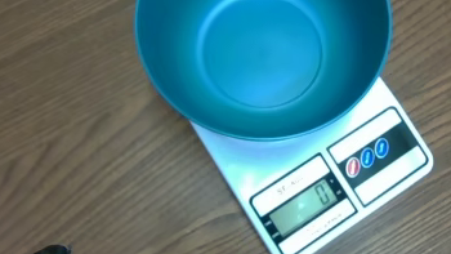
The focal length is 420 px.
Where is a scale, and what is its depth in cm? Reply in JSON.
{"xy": [312, 181], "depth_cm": 32.9}
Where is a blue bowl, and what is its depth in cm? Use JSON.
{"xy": [263, 7], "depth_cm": 34.3}
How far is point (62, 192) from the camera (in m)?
0.338
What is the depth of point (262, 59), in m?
0.337
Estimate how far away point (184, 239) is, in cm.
33.3
